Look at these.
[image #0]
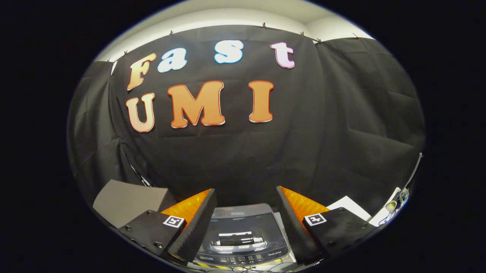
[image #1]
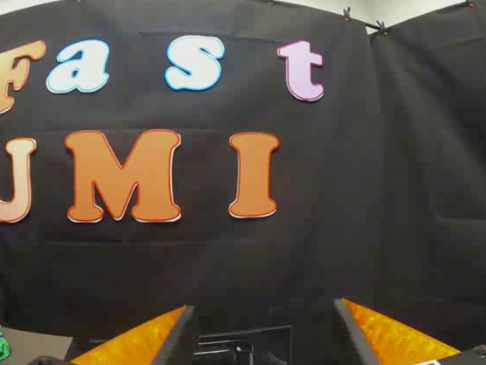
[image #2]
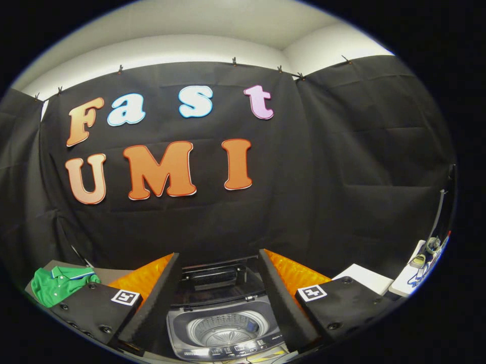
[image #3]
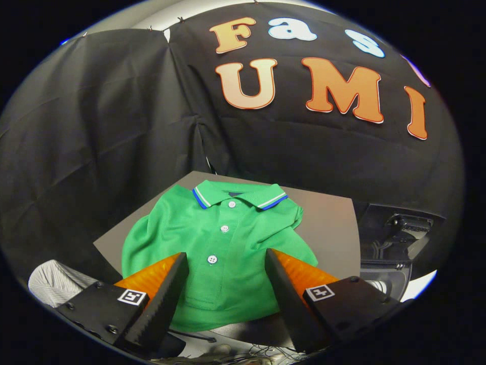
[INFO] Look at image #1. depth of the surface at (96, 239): 32.7 inches
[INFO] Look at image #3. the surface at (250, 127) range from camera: 34.7 inches
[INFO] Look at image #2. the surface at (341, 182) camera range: 36.2 inches
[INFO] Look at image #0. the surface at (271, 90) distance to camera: 30.2 inches
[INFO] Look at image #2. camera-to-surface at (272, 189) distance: 39.6 inches
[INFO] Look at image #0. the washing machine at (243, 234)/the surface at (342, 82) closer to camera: the washing machine at (243, 234)
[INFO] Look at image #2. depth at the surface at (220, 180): 35.6 inches
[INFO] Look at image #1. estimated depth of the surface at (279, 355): 17.6 inches
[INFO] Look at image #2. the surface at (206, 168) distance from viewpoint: 34.6 inches
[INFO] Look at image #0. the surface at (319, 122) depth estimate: 33.6 inches
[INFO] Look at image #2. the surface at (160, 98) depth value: 31.1 inches
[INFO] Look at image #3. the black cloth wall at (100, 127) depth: 19.0 inches
